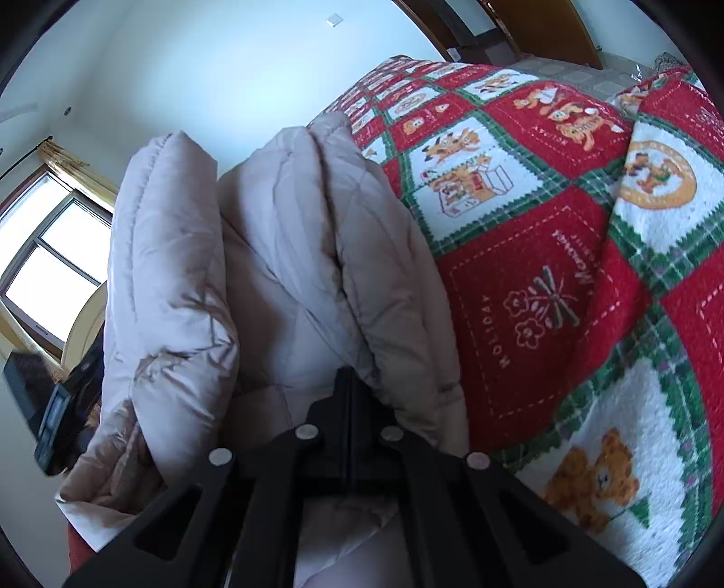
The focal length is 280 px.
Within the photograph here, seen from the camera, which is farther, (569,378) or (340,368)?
(340,368)

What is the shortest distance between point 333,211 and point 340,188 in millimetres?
13

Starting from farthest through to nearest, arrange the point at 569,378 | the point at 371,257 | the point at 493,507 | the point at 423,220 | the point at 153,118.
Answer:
1. the point at 153,118
2. the point at 423,220
3. the point at 371,257
4. the point at 569,378
5. the point at 493,507

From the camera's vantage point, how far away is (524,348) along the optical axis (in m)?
0.087

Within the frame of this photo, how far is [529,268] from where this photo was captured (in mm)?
98

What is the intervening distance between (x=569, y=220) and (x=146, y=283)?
0.185 m

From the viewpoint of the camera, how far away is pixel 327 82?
1.486 m

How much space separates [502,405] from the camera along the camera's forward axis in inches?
3.28

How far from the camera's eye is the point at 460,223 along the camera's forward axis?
138 mm

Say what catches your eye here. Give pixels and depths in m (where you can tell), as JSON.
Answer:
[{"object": "quilt", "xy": [543, 272], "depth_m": 0.093}, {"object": "window", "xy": [50, 253]}, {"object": "jacket", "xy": [281, 226], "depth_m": 0.114}]

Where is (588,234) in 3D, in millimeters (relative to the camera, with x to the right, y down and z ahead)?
(96, -30, 81)

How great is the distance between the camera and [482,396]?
0.298ft

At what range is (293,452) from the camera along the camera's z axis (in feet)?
0.215

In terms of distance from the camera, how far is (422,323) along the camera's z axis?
9.8 cm

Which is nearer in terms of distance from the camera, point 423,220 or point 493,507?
point 493,507

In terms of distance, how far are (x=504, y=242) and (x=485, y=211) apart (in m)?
0.026

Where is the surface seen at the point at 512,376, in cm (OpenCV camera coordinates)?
(5.7, 2.4, 8.6)
